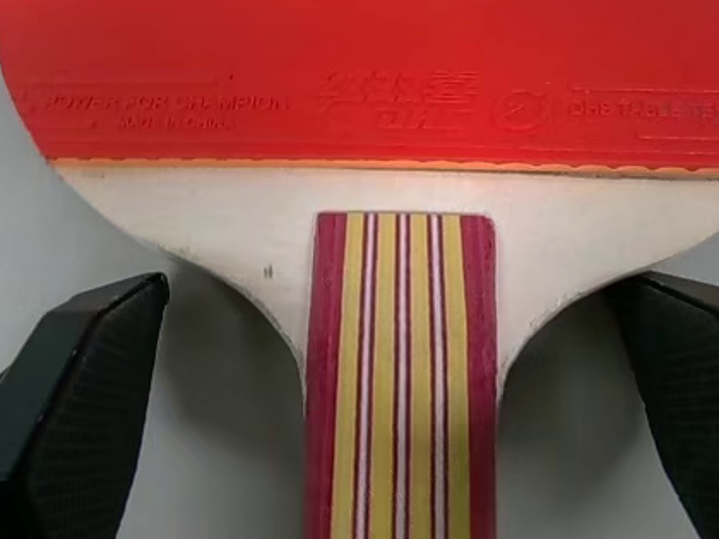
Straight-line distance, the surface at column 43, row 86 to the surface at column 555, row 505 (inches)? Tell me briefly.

Roughly 3.8 inches.

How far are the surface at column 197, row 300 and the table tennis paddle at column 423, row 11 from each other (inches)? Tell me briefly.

~2.3 inches

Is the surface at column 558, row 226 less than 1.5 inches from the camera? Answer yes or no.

No

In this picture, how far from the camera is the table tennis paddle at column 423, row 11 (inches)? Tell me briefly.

3.9 inches.

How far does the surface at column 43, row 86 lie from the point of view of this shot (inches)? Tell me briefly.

Somewhere near 3.8 inches.

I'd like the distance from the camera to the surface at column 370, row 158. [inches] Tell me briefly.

I'd estimate 3.7 inches.

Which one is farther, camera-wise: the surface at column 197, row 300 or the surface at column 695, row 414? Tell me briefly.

The surface at column 197, row 300 is more distant.

